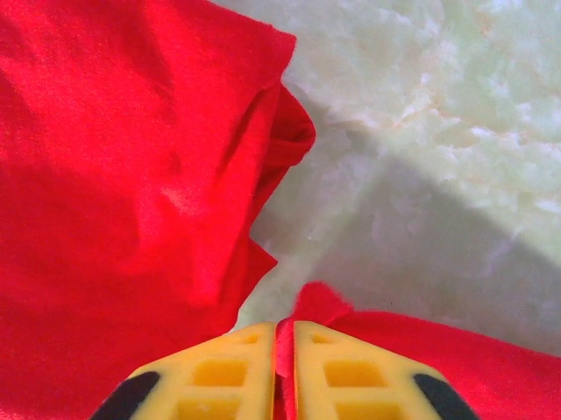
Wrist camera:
Operator: How far is the surface at x=241, y=146 from me, looking through this camera (cm)?
Robot: The picture puts the surface at x=241, y=146 at a depth of 13.6cm.
Operator: How far is the surface at x=336, y=81 from me, looking through this camera (cm)?
Robot: The picture puts the surface at x=336, y=81 at a depth of 20.6cm.
Operator: How far is the surface at x=315, y=72 from me, looking through this camera (cm)?
Robot: The picture puts the surface at x=315, y=72 at a depth of 20.4cm.
Operator: How far is the surface at x=57, y=220 from me, looking through this camera (cm)?
Robot: The picture puts the surface at x=57, y=220 at a depth of 14.6cm.
Operator: How far is the surface at x=447, y=94 from me, looking through this camera (cm)?
Robot: The picture puts the surface at x=447, y=94 at a depth of 21.5cm.
